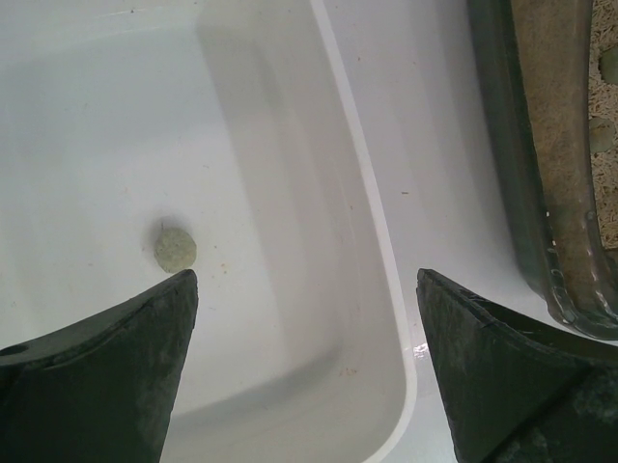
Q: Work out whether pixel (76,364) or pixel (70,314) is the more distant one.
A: The farther one is pixel (70,314).
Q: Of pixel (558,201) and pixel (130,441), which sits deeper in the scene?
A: The more distant is pixel (558,201).
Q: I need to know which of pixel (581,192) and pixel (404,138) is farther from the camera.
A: Farther: pixel (404,138)
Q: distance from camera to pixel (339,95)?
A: It's about 8.6 inches away.
